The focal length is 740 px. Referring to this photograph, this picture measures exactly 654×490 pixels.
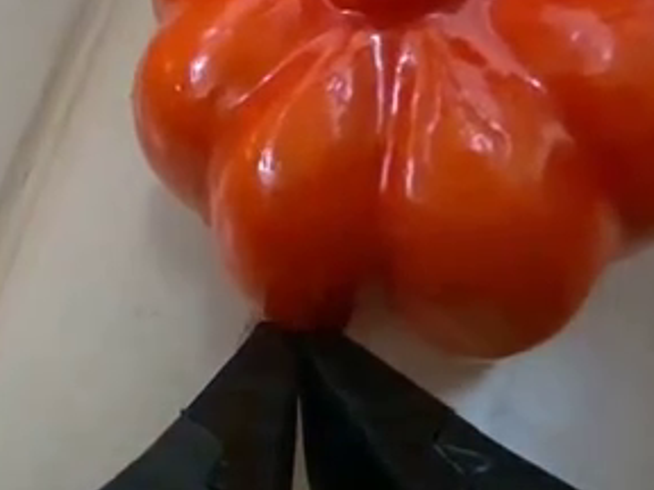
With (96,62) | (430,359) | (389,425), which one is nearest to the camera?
(389,425)

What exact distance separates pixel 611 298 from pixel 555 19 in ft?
0.209

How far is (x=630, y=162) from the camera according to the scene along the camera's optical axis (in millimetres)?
86

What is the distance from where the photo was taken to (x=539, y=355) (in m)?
0.131

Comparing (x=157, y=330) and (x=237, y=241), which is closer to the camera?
(x=237, y=241)

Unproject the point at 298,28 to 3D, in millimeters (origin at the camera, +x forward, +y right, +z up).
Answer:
(89, -4, 26)

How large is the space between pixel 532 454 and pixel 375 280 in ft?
0.174

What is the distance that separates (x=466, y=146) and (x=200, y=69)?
33 mm

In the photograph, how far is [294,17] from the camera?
0.089m

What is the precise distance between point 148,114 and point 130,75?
0.063 meters

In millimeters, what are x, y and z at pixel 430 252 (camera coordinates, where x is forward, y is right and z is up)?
(84, 11, -1)

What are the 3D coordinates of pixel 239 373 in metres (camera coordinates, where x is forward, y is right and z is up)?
(0.086, -0.010, -0.015)

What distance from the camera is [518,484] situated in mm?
64

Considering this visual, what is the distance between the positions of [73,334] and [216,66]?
0.224 ft

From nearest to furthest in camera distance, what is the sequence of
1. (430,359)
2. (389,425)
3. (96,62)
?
(389,425)
(430,359)
(96,62)

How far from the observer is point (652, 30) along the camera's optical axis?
8.4 cm

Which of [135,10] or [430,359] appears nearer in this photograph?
[430,359]

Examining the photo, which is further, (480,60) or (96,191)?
(96,191)

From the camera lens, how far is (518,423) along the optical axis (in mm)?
128

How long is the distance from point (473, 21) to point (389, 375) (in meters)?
0.042

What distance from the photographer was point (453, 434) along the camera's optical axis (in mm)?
73

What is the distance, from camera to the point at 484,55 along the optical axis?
0.086 metres

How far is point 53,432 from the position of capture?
12.8cm
